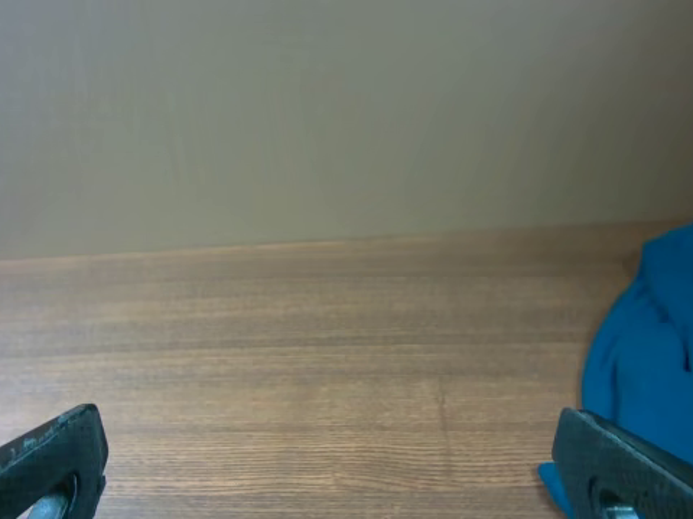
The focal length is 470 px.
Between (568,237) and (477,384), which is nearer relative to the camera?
(477,384)

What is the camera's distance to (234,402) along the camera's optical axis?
365mm

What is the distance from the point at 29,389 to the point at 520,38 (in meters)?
0.593

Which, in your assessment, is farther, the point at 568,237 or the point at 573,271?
the point at 568,237

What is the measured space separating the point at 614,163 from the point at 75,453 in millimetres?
647

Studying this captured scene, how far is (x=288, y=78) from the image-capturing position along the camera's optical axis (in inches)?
20.89

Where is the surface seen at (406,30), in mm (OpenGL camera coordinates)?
(65, 248, -506)

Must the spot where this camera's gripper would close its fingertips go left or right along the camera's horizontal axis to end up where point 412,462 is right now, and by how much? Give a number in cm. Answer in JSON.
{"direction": "right", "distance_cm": 4.4}

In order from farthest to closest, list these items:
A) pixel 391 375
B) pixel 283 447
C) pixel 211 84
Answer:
pixel 211 84 > pixel 391 375 > pixel 283 447

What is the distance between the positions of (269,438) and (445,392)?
0.136 metres

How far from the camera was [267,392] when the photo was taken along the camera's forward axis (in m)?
0.373

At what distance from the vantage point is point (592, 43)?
513mm

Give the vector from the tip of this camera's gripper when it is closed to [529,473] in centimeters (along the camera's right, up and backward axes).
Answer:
(11.5, -9.9, -19.7)

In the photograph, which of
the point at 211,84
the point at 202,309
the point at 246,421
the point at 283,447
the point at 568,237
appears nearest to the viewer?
the point at 283,447

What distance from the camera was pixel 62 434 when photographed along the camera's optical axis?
79 mm

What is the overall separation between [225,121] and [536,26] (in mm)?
363

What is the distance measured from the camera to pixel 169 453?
0.324m

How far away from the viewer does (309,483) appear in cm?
29.5

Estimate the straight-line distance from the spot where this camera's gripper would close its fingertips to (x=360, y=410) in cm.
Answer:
26.7

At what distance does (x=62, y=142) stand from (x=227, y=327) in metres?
0.331

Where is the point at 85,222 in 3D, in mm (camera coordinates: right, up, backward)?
(-350, 49, -621)

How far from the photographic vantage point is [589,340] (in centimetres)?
40.4

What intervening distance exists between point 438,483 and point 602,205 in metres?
0.474

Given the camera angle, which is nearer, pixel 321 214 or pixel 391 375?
pixel 391 375

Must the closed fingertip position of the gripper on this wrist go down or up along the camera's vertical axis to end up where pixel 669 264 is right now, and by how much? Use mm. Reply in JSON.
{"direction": "up", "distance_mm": 30}

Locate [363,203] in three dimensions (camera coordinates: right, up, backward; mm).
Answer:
(22, 72, -609)

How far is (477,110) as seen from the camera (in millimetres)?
549
